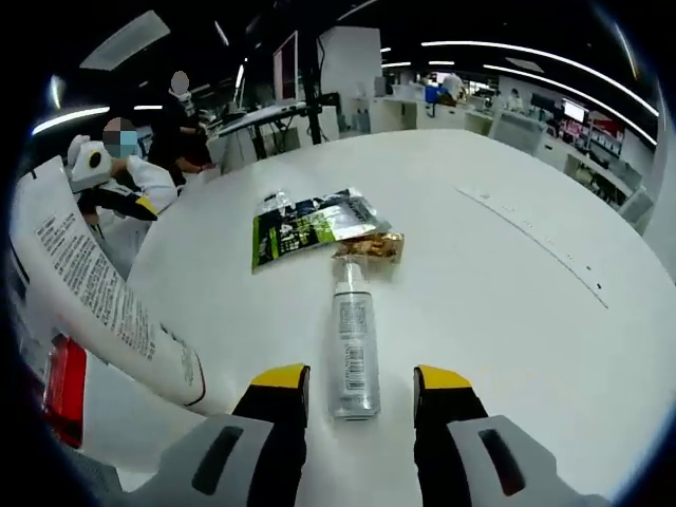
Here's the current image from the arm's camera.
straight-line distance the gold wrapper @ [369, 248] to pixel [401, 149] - 15.8 inches
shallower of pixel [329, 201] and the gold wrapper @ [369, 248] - the gold wrapper @ [369, 248]
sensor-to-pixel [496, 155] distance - 19.7 inches
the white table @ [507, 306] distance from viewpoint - 6.5 inches
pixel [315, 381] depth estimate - 5.4 inches
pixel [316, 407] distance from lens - 4.9 inches
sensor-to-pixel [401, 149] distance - 19.5 inches
